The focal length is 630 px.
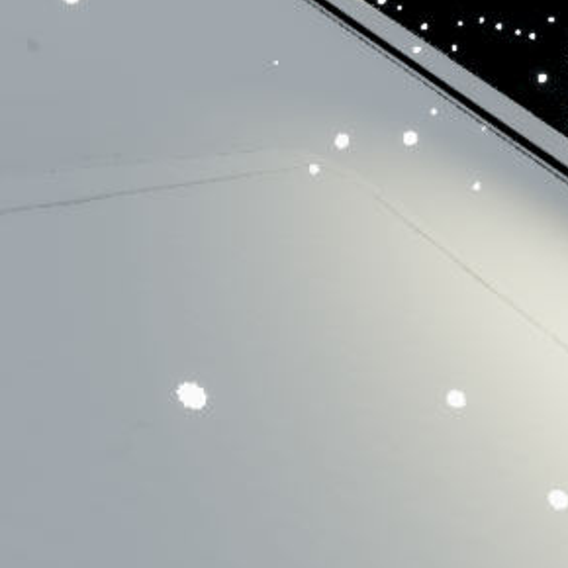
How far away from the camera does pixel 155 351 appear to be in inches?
145

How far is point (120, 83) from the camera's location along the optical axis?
7528 millimetres

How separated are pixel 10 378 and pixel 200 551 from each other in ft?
4.12

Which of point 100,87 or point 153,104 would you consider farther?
point 153,104

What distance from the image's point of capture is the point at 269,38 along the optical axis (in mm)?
13576

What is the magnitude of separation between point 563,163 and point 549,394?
13.2 meters

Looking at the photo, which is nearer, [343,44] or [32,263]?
[32,263]

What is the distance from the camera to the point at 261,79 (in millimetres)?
10857

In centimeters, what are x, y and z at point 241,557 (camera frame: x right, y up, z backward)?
(-21, -131, -289)

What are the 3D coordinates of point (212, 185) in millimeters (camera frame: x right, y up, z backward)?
(-715, 905, -5990)

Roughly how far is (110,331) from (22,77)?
3.91 m

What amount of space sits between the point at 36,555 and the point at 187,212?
3.43m

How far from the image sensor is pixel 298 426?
12.9 ft

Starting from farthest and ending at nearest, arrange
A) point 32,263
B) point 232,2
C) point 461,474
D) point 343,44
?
point 343,44
point 232,2
point 461,474
point 32,263

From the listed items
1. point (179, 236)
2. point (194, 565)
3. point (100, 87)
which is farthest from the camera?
point (100, 87)

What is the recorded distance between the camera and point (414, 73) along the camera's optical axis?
1901cm

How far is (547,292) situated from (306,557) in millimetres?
7679

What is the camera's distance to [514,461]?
16.5 feet

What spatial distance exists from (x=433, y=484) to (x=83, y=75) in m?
5.67

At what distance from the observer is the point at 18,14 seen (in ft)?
24.6

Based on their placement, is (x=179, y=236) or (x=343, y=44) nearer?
(x=179, y=236)

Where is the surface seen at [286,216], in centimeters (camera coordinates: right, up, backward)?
(-3, 63, -633)

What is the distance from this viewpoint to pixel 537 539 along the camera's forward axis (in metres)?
4.40
